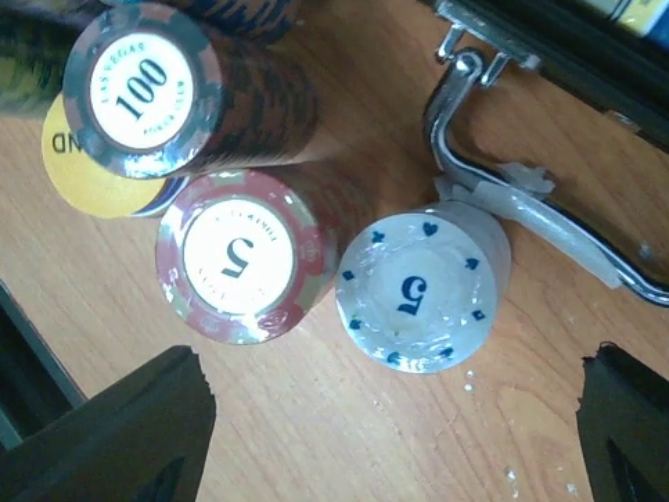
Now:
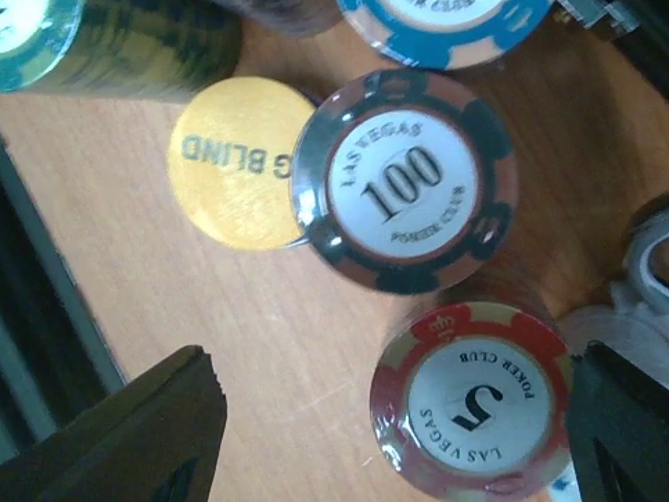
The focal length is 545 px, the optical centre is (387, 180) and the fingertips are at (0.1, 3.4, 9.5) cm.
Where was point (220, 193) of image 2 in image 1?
[88, 175]
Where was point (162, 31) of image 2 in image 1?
out of view
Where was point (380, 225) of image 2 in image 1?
[134, 125]
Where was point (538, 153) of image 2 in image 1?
[348, 84]
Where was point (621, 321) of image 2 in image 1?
[444, 205]
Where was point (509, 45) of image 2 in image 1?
out of view
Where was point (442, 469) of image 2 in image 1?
[223, 316]
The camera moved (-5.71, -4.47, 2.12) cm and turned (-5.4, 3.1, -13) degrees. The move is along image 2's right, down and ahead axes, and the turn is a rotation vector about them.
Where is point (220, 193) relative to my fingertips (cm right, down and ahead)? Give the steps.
Same point in image 1: (88, 175)
Lens distortion: small
Without the rotation = (88, 175) rotated by (5.4, -3.1, 13) degrees = (60, 49)
Parallax in x = 60 - 220 = -160 px
Pixels from centre = 60 - 387 = -327 px
Depth = (focal length · move right - pixels from centre · move ahead) / parallax = (545 · (-5.71) - (-327) · 2.12) / (-160) = (-3111.95 - (-693.24)) / (-160) = -2418.71 / (-160) = 15.1 cm
Right of the camera = (x - centre x) · depth / focal length = (220 - 387) · 15.1 / 545 = -4.6 cm
Down from the camera = (y - centre y) · depth / focal length = (193 - 180) · 15.1 / 545 = 0.4 cm
Offset = (right, down, depth) - fingertips = (-4.6, 0.4, 15.1) - (0.1, 3.4, 9.5) = (-4.7, -3.0, 5.6) cm
Is that point where the fingertips would close? no
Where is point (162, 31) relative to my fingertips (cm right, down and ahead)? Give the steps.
Same point in image 1: out of view, so can't triangulate
Depth ≈ 12.2 cm
Right of the camera = (x - centre x) · depth / focal length = (162 - 387) · 12.2 / 545 = -5.0 cm
Down from the camera = (y - centre y) · depth / focal length = (31 - 180) · 12.2 / 545 = -3.3 cm
Offset = (right, down, depth) - fingertips = (-5.0, -3.3, 12.2) - (0.1, 3.4, 9.5) = (-5.1, -6.7, 2.7) cm
Is that point where the fingertips would close? no
